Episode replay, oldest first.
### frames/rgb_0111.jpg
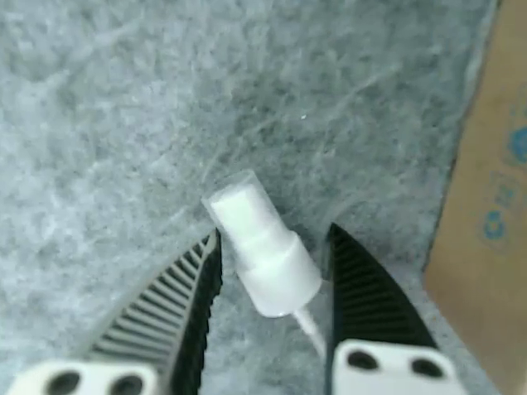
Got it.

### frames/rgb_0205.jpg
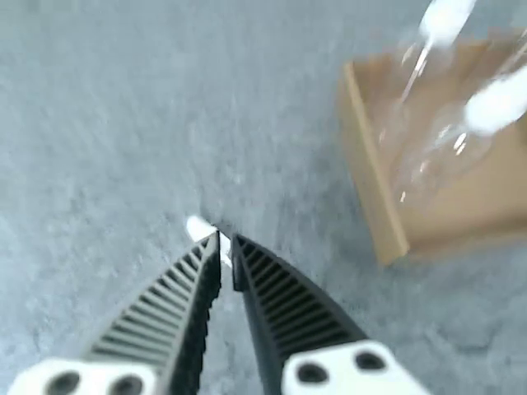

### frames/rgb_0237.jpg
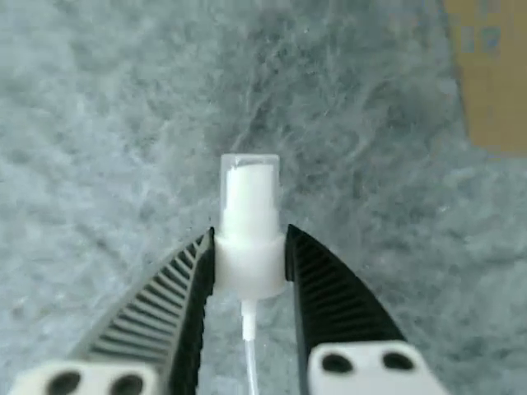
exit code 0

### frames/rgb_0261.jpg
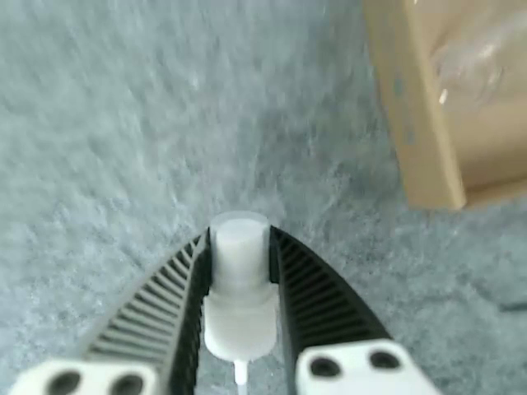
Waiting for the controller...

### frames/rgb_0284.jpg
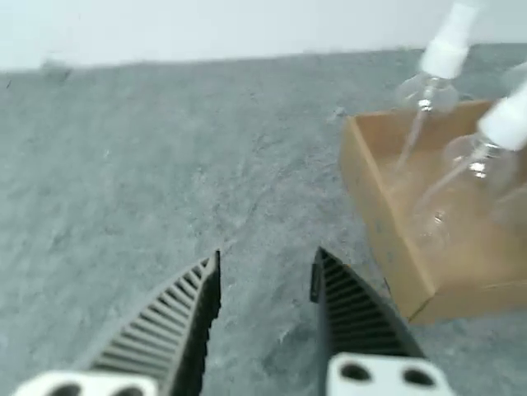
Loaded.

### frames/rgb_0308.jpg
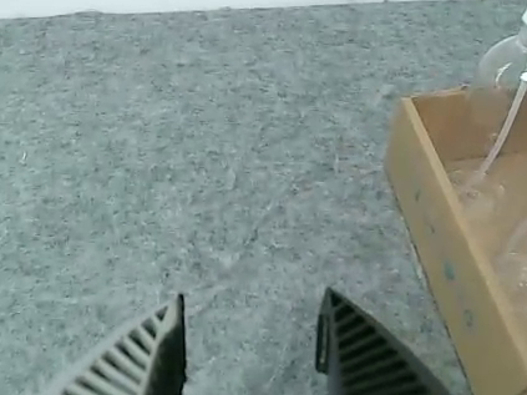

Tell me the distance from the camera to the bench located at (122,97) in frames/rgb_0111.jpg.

10.5 cm

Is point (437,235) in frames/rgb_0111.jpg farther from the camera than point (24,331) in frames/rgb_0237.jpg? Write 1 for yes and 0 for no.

0

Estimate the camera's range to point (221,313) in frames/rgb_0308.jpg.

27.7 cm

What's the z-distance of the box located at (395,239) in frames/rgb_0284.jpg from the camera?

25.1 cm

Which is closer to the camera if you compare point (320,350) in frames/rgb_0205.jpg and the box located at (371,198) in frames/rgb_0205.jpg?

point (320,350) in frames/rgb_0205.jpg

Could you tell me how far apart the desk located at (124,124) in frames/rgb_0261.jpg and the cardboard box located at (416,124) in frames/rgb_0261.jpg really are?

14.8 cm

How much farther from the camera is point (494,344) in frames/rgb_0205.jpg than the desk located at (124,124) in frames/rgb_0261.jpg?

5.9 cm

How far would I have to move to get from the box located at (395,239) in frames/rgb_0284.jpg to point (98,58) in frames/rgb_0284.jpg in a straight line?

41.1 cm

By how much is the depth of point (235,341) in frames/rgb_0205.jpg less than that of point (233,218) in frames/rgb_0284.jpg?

4.4 cm

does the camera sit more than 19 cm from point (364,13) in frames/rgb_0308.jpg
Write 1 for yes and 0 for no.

1

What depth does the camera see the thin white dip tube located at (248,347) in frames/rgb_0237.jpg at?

15.3 cm

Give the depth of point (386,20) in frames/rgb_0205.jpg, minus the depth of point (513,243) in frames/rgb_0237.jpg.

20.3 cm

